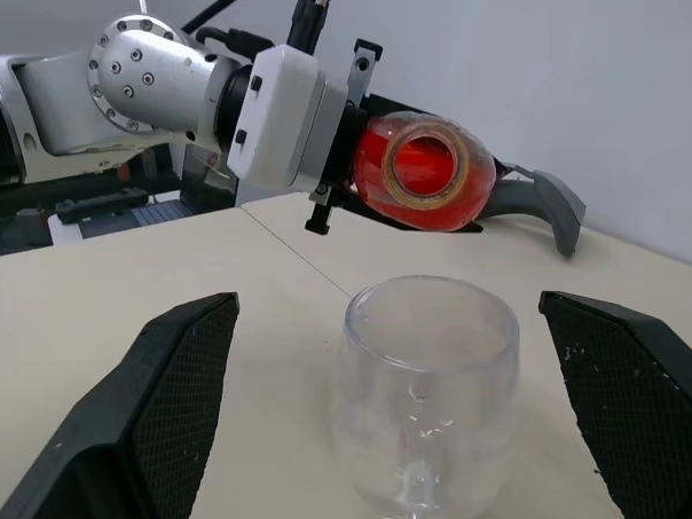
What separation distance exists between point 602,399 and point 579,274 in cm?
50.3

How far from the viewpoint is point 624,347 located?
0.073 metres

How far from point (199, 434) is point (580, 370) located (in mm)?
72

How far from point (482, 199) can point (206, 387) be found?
142 mm

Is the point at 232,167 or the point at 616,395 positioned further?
the point at 232,167

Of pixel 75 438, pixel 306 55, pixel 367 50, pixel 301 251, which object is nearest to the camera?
pixel 75 438

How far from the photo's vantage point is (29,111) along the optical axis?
221mm

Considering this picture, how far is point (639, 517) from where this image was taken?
0.069 metres

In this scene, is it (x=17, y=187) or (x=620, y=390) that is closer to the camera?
(x=620, y=390)

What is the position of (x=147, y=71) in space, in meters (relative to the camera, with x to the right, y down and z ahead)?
(-0.091, -0.086, 0.205)

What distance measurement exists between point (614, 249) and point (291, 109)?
56.4 cm

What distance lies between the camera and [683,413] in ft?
0.201

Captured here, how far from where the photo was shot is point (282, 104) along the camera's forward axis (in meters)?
0.157

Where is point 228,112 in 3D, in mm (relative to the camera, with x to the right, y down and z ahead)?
(-55, -68, 209)

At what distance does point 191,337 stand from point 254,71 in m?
0.123

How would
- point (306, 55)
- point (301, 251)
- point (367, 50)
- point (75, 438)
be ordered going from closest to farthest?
point (75, 438) < point (306, 55) < point (367, 50) < point (301, 251)

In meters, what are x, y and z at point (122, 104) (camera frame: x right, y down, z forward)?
(-0.106, -0.073, 0.211)

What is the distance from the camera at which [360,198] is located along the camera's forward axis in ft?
0.682

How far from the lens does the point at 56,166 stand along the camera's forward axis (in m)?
0.239

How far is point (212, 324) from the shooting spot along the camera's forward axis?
0.085 m

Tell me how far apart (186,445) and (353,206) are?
0.164 meters

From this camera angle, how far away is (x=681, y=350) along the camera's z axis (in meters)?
0.069

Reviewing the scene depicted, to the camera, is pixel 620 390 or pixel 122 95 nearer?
pixel 620 390
